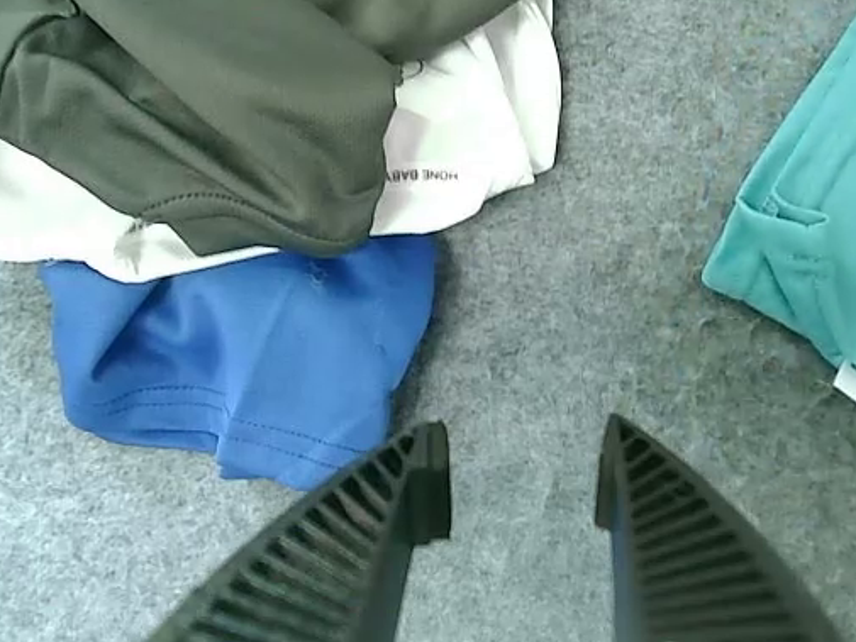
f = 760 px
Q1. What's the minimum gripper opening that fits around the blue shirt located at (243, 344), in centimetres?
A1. 7.1

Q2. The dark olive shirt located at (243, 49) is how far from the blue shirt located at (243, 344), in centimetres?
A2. 9.2

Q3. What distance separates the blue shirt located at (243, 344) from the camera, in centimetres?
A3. 25.3

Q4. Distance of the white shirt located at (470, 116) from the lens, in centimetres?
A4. 27.2

